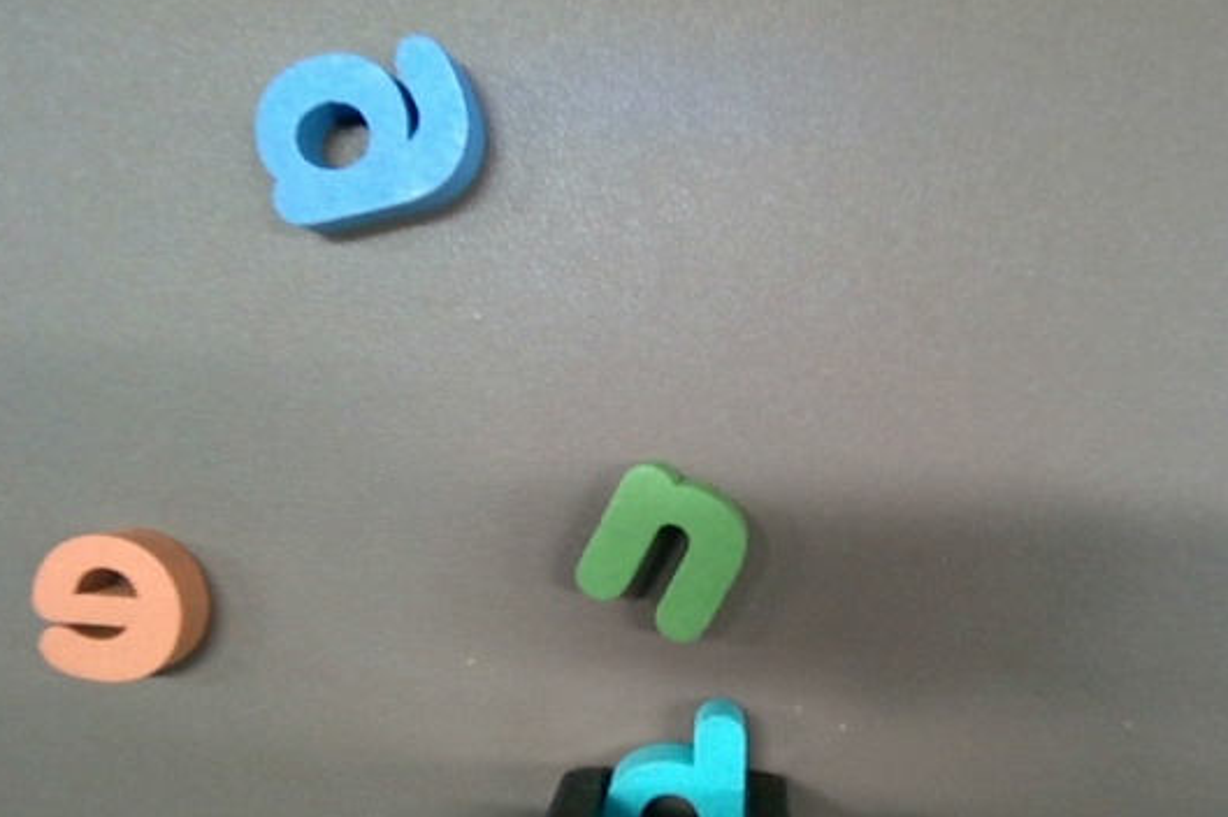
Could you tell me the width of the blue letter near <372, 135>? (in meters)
0.025 meters.
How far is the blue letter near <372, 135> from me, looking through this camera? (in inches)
5.4 inches.
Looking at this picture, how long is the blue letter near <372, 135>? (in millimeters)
36 millimeters.
